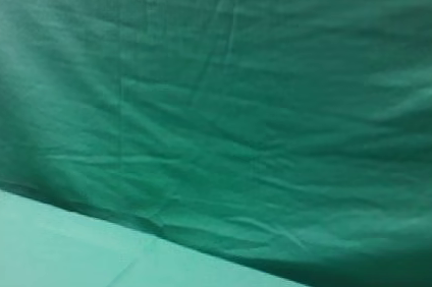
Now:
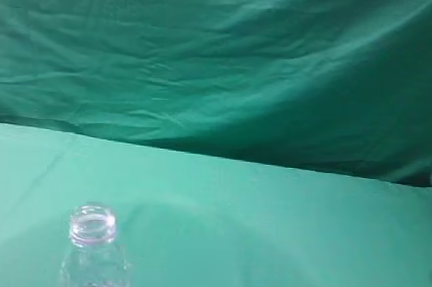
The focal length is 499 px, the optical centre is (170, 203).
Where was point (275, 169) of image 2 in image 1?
out of view
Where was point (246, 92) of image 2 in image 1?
[407, 212]
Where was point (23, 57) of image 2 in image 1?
[108, 134]
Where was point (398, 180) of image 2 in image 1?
out of view
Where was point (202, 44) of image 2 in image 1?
[349, 139]
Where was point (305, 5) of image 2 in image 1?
out of view
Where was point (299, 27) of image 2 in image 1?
out of view
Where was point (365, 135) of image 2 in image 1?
out of view
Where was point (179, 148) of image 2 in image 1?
[294, 274]
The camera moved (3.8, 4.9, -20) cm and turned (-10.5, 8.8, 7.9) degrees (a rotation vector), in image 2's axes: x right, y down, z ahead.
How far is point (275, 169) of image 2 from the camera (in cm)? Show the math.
Same point in image 1: out of view, so can't triangulate
Depth ≈ 71.0 cm
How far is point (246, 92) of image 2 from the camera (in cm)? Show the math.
Same point in image 1: (407, 212)
Lens distortion: small
With the camera's turn undone = (407, 212) rotated by (10.5, -8.8, -7.9) degrees = (315, 96)
Disparity in x = 315 − 246 = 69 px
Pixels from centre = 315 − 170 = 145 px
Depth = (focal length × move right − pixels from centre × move ahead) / disparity = (499 × 3.8 − 145 × (-20)) / 69 = (1896.2 − (-2900)) / 69 = 4796.2 / 69 = 69.5 cm
